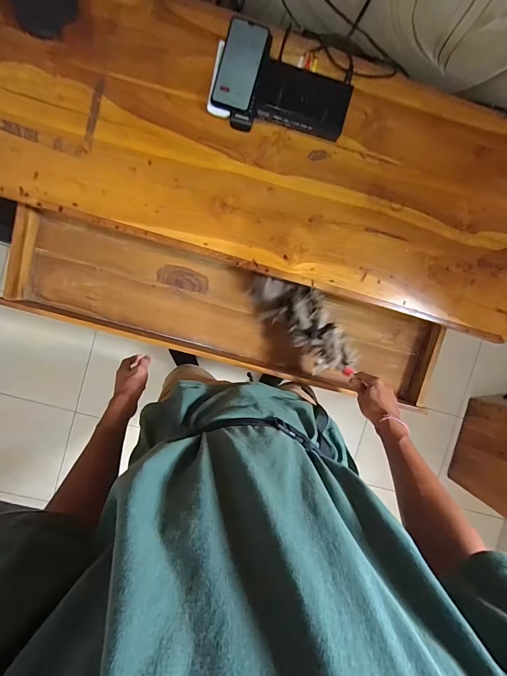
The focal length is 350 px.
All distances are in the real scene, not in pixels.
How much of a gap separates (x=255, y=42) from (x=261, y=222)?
313mm

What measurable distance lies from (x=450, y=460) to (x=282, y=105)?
1.644 meters

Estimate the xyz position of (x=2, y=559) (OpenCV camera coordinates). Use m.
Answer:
(-0.192, 0.170, 0.265)

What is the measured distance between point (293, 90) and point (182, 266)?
42.4cm

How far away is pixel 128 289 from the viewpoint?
836mm

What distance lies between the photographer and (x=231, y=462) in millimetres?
347

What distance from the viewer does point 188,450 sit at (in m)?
0.376

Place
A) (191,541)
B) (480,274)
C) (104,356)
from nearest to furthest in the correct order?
(191,541)
(480,274)
(104,356)

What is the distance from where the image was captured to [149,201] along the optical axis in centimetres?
69.6

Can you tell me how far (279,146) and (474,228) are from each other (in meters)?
0.463

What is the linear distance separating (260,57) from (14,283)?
0.697m

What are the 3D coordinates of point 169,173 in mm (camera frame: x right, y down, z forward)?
(-168, -328, 691)

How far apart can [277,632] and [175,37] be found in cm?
91.2

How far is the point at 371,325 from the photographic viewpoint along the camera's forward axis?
889mm

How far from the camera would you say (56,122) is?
664mm

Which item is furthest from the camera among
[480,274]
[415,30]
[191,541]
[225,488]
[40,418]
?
[40,418]

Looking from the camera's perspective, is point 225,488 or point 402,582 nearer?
point 402,582

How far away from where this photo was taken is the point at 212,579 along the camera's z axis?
221mm

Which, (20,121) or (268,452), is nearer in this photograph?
(268,452)

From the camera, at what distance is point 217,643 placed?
0.604 ft

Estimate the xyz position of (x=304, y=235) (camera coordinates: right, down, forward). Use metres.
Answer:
(0.106, -0.213, 0.722)

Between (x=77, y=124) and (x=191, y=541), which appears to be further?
(x=77, y=124)

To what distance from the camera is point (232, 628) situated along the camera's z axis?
0.192m
